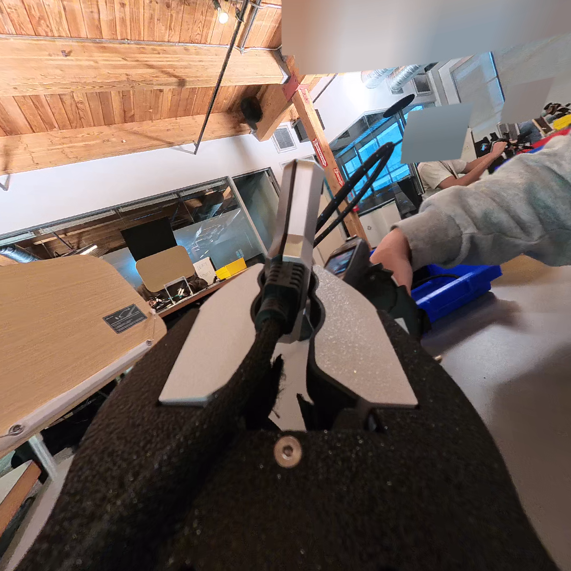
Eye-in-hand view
For pixel <276, 189> and pixel <559, 412>, whose distance to the camera is larger? Answer in JSON.
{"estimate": "pixel <276, 189>"}
For pixel <17, 308> and pixel <196, 45>, whose distance to the camera is larger? Answer in JSON.
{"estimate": "pixel <196, 45>"}
For pixel <169, 213> and pixel <90, 95>, whose distance to the camera is larger? Answer in JSON.
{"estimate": "pixel <169, 213>"}
Tell me how far into the scene pixel <192, 132> sits, measured from the camera. Answer in metres. Answer in JSON.
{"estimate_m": 3.96}
Measure how far pixel <192, 132> and pixel <276, 189> are from each other. Answer in metres. Answer in JSON.
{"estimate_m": 1.77}
